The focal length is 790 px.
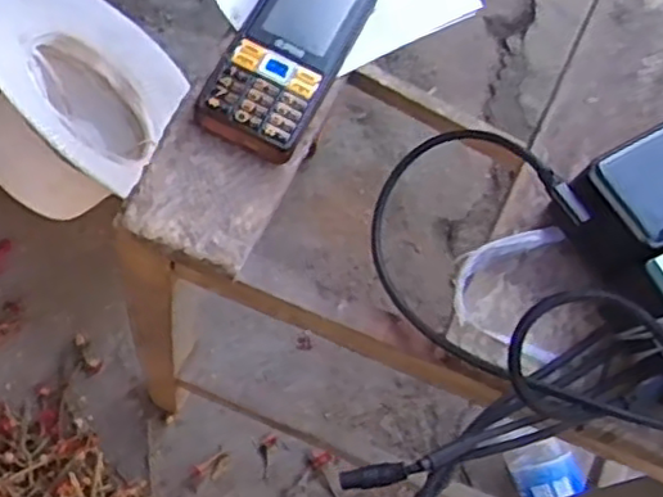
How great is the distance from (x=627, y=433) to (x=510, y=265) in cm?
9.8

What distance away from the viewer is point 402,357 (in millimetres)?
426

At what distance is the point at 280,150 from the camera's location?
1.346ft

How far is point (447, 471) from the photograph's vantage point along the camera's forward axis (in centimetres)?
38.7

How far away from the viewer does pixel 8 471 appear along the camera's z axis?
699 millimetres

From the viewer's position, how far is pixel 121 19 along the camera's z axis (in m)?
0.889

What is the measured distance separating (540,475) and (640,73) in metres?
0.423

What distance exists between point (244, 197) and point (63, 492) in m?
0.413

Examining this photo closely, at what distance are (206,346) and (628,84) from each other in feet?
1.636

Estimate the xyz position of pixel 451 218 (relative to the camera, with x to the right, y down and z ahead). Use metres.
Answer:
(0.132, -0.032, 0.911)

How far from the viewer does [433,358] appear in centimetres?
41.5

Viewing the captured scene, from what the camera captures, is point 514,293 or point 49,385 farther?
point 49,385

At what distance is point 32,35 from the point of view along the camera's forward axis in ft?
2.468

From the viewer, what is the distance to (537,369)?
0.406 m

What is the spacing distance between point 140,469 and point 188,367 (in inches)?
6.49

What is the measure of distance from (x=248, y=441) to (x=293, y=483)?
6.1cm

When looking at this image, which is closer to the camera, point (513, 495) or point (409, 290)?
point (513, 495)

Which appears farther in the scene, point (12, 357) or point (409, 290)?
point (409, 290)

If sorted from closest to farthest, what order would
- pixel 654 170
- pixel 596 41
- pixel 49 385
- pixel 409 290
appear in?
pixel 654 170
pixel 596 41
pixel 49 385
pixel 409 290

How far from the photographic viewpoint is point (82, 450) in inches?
28.31

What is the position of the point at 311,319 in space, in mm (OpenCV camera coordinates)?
(-11, 38, 426)

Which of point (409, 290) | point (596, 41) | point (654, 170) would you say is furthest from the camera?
point (409, 290)

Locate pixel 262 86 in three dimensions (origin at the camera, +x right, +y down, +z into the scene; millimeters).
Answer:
(-37, -85, 418)
